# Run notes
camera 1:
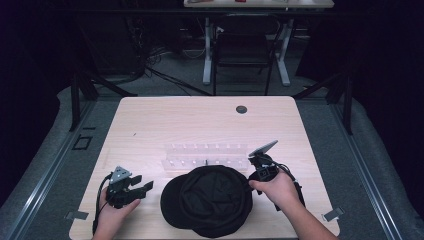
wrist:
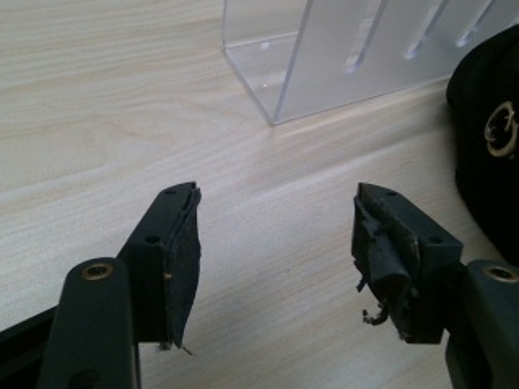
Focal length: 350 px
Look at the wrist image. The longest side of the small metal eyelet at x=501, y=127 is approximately 2.5 centimeters.
